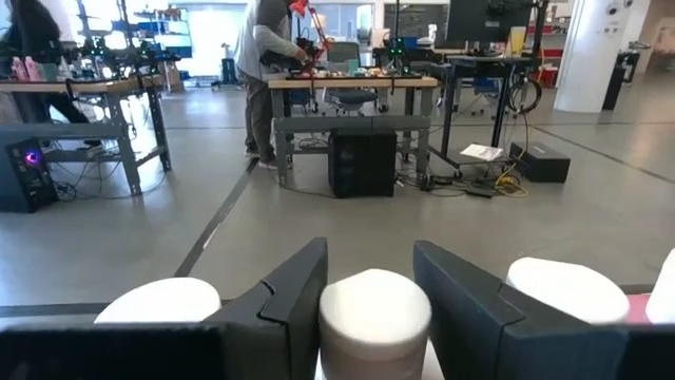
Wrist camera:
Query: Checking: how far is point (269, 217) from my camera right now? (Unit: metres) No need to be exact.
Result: Approx. 2.27 m
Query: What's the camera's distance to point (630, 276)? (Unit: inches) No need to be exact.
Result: Approx. 67 in
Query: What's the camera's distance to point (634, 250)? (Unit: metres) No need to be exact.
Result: Approx. 1.91 m
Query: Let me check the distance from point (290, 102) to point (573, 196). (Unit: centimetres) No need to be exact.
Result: Approx. 226 cm
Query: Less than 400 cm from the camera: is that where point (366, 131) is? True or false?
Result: True
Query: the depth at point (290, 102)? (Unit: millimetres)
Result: Approx. 2651 mm
